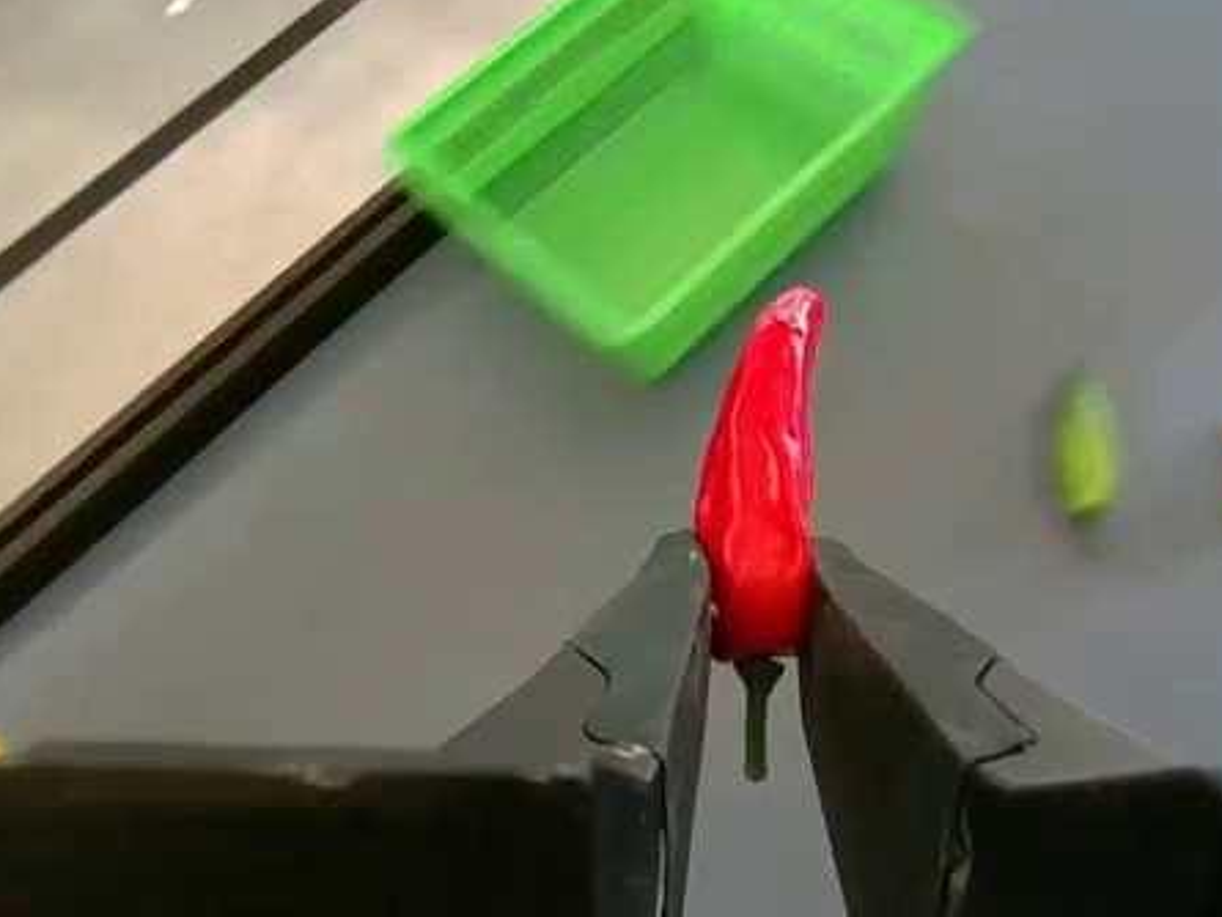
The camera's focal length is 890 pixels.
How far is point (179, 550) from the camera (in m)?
0.28
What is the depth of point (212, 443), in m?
0.30
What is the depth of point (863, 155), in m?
0.28
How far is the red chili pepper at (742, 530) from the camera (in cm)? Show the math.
Real size ≈ 1.3 cm
Edge pixels: (692, 528), (807, 534)
Size in the image = √((807 − 692)² + (534 − 528)²) = 115 px
Depth = focal length × real size ÷ size in the image = 890 × 1.3 ÷ 115 = 10.1 cm
